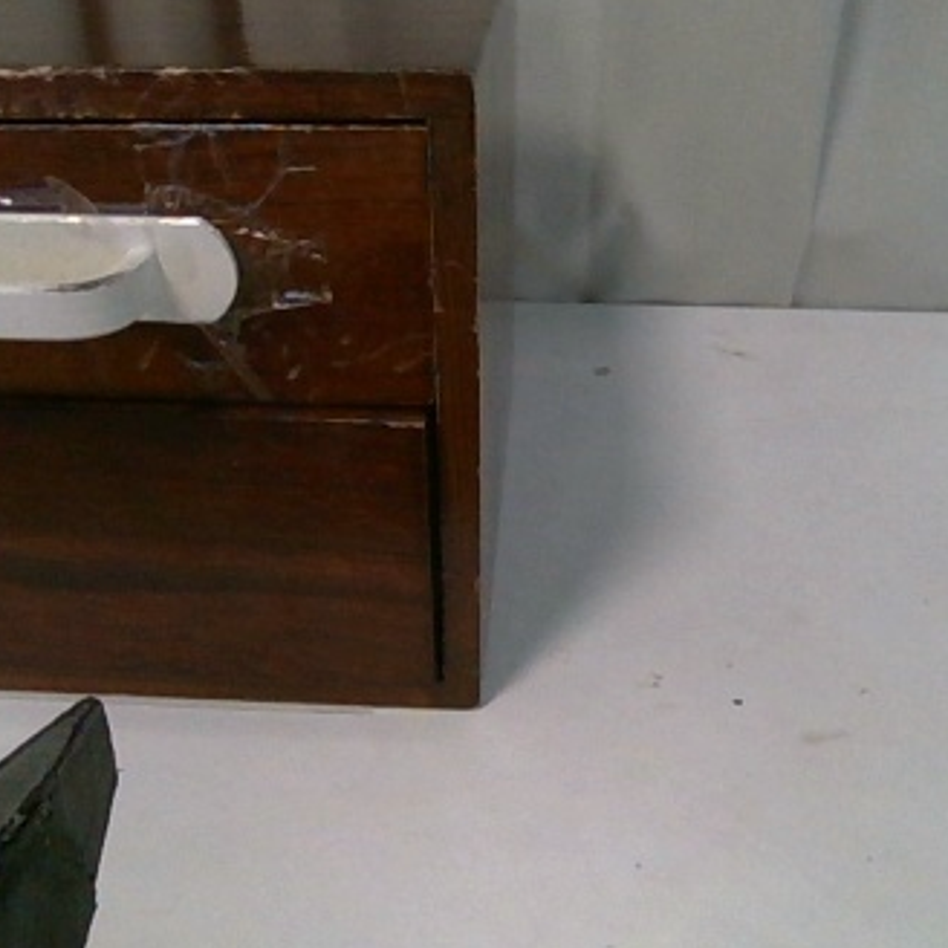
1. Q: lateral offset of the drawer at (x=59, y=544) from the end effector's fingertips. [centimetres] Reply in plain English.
In the left-right direction, the drawer at (x=59, y=544) is displaced from the claw by 13.7 centimetres to the left.
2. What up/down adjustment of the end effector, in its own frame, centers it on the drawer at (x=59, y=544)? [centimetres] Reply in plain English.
The TCP, moving up or down in the gripper's own frame to center on the drawer at (x=59, y=544), needs to go 13.0 centimetres down.
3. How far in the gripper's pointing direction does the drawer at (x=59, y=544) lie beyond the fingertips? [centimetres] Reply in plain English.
Measured along the approach axis, the fingertips are short of the drawer at (x=59, y=544) by 22.3 centimetres.
